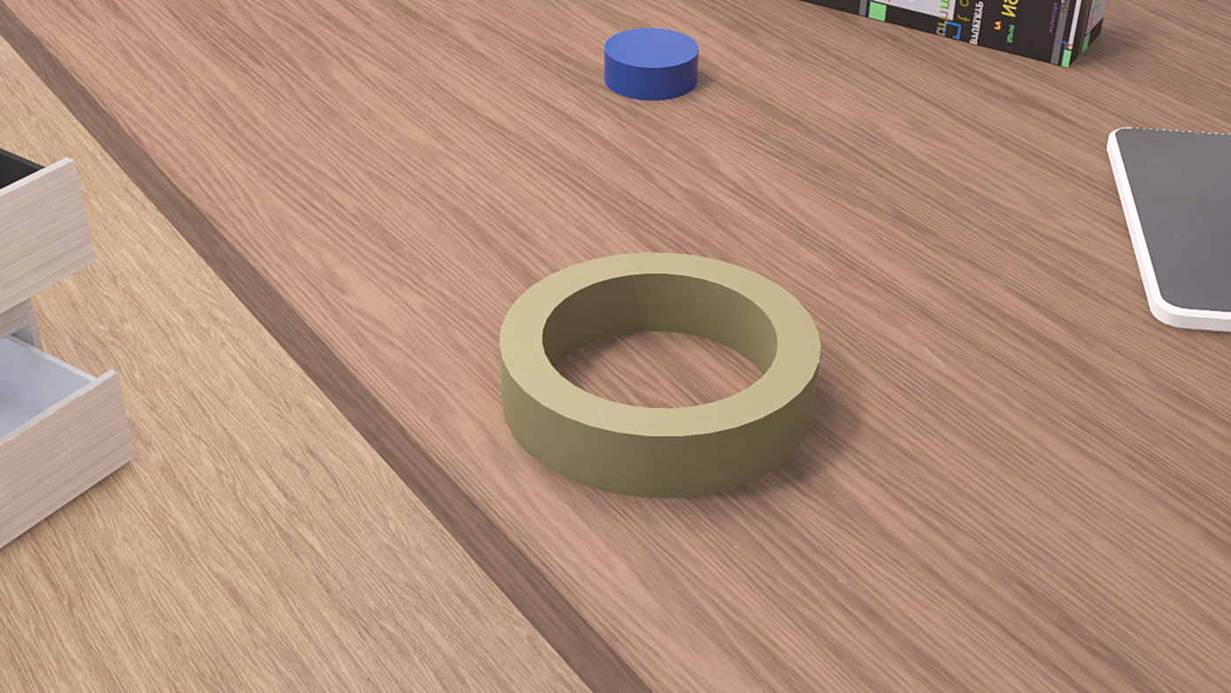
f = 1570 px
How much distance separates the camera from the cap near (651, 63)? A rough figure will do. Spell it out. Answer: Sixty-nine centimetres
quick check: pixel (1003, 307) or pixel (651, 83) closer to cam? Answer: Pixel (1003, 307)
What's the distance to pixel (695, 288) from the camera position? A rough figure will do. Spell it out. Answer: Fifty-four centimetres
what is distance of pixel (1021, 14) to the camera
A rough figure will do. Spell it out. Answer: Seventy-three centimetres
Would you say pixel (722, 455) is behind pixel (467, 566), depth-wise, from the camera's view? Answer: Nope
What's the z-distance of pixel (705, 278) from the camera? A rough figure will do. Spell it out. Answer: Fifty-three centimetres
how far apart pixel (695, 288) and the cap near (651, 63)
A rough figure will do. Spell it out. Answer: Nineteen centimetres
